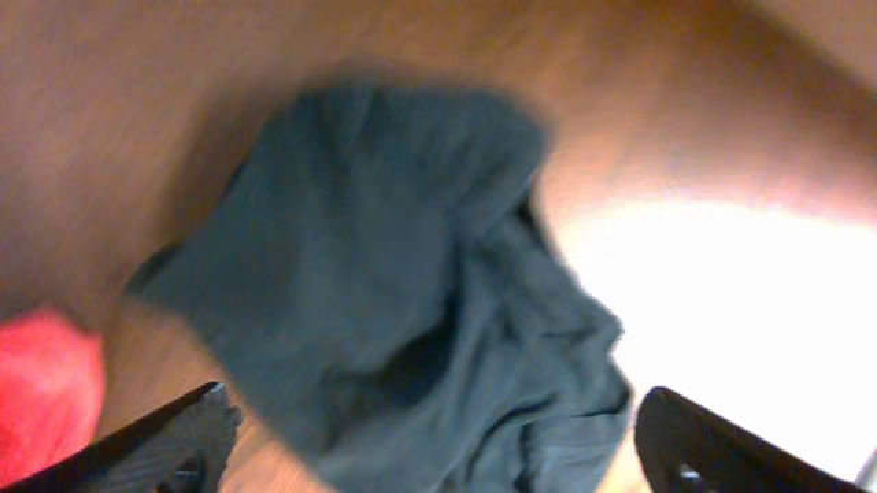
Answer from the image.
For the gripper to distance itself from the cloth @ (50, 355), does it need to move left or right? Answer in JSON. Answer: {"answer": "right"}
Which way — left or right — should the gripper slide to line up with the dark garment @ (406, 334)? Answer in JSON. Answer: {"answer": "left"}
